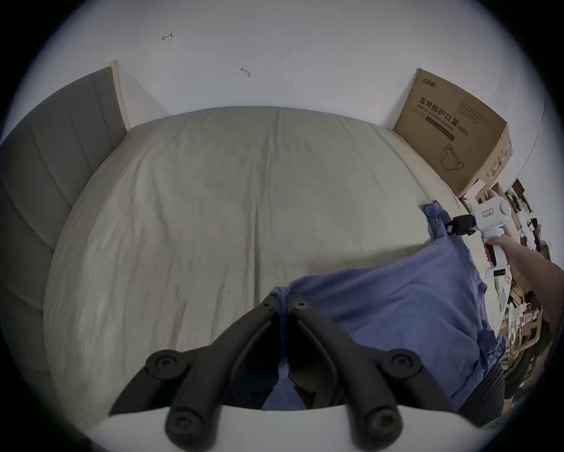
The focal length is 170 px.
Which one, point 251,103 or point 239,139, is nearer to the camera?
point 239,139

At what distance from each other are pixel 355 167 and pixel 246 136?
0.309m

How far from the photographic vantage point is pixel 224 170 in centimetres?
31.8

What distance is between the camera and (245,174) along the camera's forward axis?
0.318 m

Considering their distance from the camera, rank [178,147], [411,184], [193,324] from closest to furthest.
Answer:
[193,324] < [178,147] < [411,184]

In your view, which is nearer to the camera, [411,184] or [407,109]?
[411,184]

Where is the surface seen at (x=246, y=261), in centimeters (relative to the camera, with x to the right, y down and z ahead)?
(-4.7, 4.6, 21.6)

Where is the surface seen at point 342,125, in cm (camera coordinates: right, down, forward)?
(25.8, -43.1, 59.9)

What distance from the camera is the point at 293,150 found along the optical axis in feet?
1.297

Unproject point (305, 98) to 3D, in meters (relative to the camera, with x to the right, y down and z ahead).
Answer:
(0.110, -0.606, 0.633)

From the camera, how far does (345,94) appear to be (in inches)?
24.64

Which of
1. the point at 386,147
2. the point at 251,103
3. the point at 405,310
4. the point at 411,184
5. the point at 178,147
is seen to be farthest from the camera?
the point at 251,103

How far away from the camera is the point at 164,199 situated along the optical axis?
10.17 inches

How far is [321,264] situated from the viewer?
0.227 metres

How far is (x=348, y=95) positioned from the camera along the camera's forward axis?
63.2 cm

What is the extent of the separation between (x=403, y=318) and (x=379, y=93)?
1024mm

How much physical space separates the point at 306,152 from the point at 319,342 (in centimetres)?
41.9

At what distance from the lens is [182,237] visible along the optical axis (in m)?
0.222

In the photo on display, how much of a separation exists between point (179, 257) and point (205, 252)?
0.039 meters

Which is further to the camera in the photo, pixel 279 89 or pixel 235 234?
pixel 279 89

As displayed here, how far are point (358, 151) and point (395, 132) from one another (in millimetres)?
670

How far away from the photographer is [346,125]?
1.985 ft

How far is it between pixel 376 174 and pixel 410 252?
237mm
